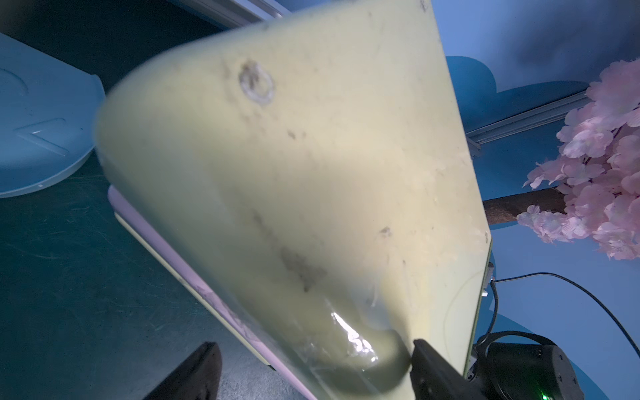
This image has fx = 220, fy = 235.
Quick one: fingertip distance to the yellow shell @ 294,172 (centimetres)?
6.9 centimetres.
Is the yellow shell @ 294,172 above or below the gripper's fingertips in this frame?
Above.
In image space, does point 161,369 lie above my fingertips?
No.
